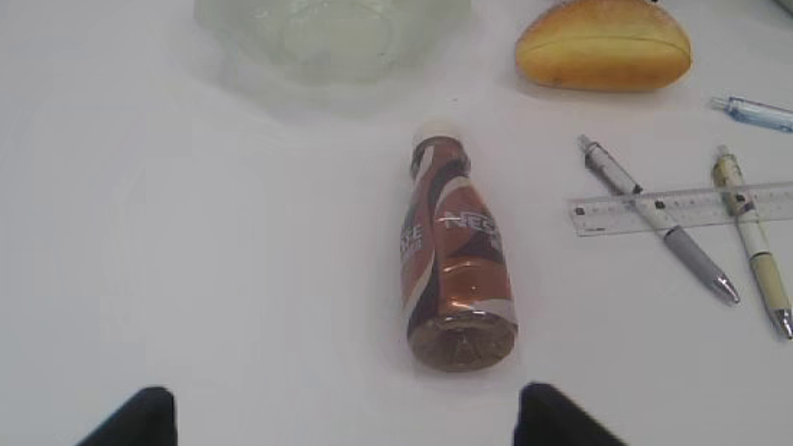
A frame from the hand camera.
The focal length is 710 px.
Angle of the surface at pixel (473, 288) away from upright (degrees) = 82°
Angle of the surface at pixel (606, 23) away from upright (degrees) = 62°
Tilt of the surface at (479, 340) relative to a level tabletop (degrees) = 88°
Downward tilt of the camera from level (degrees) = 49°
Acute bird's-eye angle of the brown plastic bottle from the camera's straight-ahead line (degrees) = 7°
